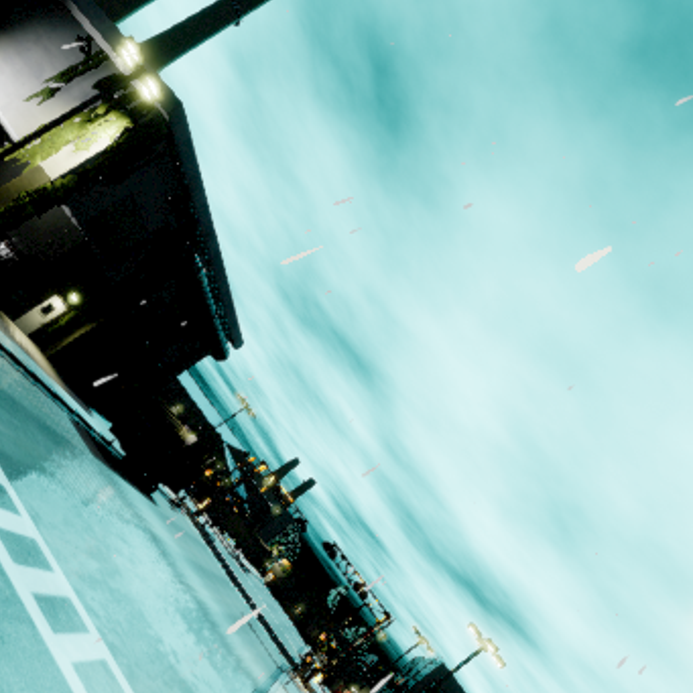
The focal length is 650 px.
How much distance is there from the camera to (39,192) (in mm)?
24358

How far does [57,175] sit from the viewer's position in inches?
965

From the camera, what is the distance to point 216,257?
34.7 meters

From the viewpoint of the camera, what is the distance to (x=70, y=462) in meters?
21.2

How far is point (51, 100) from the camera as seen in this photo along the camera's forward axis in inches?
1047

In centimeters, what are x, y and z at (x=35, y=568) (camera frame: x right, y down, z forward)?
(-584, 413, 1111)

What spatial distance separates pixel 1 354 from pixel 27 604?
14956 mm

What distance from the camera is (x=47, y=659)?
29.4ft

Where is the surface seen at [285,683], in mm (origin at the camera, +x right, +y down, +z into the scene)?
(-3712, 19948, 36074)

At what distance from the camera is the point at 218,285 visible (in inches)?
1458

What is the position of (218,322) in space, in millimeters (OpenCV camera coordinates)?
(-8027, -1336, 39269)

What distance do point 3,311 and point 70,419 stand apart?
583 centimetres

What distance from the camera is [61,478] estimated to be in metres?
18.3

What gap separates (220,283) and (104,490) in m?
16.1

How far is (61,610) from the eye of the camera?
10.9m
